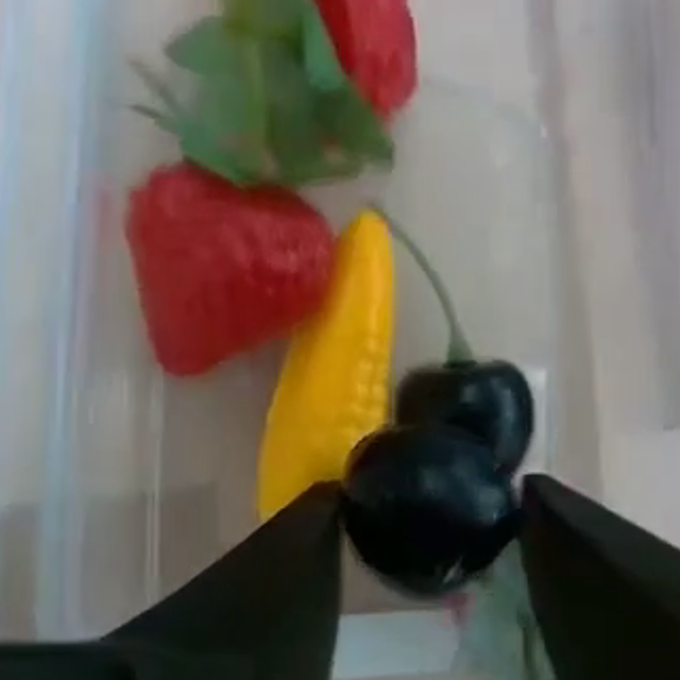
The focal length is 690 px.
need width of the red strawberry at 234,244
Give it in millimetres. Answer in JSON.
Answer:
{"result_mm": 32}
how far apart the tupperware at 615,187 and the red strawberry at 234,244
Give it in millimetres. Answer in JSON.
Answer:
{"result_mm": 103}
